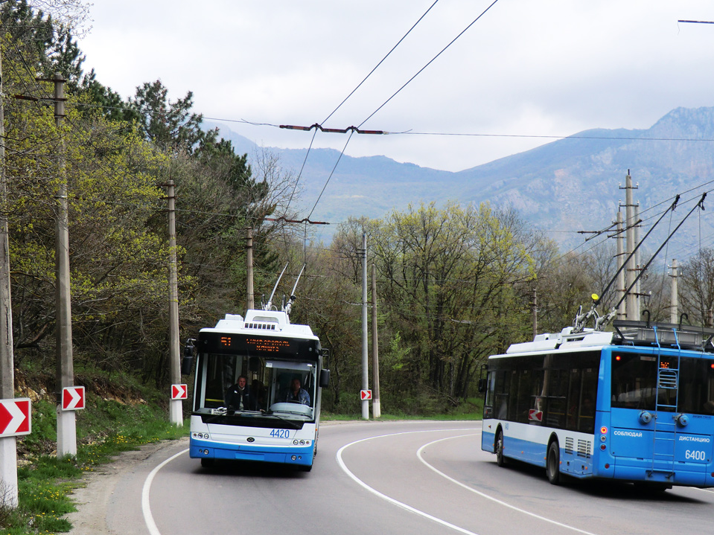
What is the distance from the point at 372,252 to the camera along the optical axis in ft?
196

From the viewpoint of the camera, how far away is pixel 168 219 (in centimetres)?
2808

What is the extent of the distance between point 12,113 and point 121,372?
711 inches

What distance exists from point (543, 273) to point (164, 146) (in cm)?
3209

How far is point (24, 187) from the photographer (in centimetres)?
1224

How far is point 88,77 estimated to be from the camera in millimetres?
38841

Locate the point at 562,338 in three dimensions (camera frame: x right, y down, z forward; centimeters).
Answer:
(459, 160, 1752)

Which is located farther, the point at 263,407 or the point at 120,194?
the point at 120,194

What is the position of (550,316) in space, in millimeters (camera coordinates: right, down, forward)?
(15968, 4054, 64739)

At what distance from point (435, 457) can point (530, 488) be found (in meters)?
7.02

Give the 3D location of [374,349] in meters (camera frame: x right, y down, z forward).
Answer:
(1.00, 4.56, 43.75)

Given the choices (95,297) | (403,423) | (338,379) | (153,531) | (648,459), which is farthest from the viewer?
(338,379)

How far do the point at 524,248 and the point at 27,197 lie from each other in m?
48.2

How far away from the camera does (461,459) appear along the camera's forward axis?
22.2 metres

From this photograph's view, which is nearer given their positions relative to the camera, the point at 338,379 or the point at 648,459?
the point at 648,459

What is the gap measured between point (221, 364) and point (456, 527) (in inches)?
270

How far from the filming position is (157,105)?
51.1m

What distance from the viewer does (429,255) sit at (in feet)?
189

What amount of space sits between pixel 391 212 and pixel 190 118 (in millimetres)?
16190

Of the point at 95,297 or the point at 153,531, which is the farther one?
the point at 95,297

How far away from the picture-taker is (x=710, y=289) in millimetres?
65593

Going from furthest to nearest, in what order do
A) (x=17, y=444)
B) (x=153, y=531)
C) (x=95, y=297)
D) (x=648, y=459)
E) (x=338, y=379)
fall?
(x=338, y=379)
(x=95, y=297)
(x=17, y=444)
(x=648, y=459)
(x=153, y=531)

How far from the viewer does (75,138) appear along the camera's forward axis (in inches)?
833
